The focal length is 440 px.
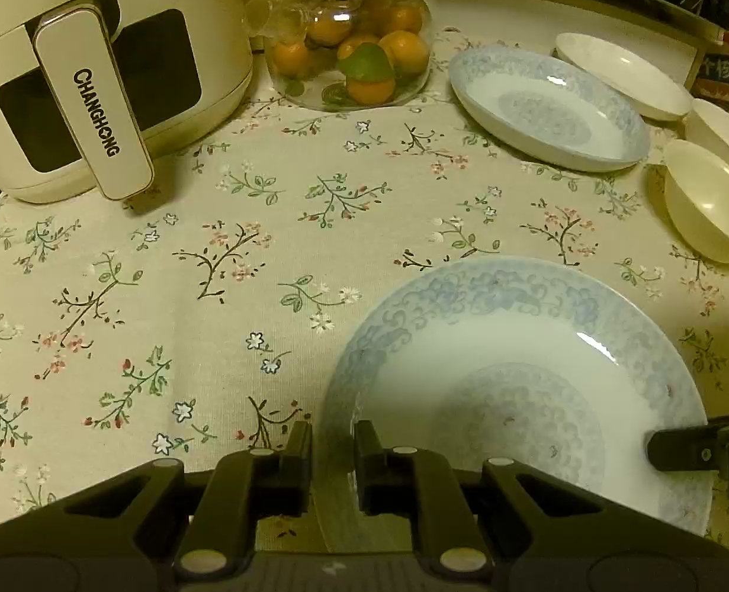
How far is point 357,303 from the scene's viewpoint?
221 millimetres

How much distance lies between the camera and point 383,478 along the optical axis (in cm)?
9.6

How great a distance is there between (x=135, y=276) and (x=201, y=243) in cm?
4.3

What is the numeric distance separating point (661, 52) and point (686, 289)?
471 millimetres

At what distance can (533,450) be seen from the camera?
0.172m

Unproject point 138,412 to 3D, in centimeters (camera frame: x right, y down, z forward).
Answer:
(-10.5, 5.4, 18.1)

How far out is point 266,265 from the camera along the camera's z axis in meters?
0.233

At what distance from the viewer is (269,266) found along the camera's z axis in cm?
23.3

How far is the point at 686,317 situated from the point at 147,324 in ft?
1.050

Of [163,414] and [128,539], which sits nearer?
[128,539]

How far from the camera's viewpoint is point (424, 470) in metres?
0.090

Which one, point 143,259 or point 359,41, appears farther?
point 359,41

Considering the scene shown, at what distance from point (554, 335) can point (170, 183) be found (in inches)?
9.84

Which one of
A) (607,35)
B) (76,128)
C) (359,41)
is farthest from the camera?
(607,35)

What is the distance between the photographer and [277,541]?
15.2 cm

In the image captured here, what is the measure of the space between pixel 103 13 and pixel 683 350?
393 millimetres

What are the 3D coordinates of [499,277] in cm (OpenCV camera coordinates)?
(6.3, -0.9, 19.9)

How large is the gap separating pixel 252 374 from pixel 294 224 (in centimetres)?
9.5

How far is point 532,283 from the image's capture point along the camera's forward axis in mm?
199

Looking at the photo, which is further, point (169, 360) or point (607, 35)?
point (607, 35)

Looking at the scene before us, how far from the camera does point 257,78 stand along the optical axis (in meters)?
0.352

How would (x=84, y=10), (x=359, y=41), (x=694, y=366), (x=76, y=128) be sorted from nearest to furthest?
(x=84, y=10), (x=76, y=128), (x=694, y=366), (x=359, y=41)

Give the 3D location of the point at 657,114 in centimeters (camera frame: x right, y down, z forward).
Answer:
(30.4, -19.2, 35.1)
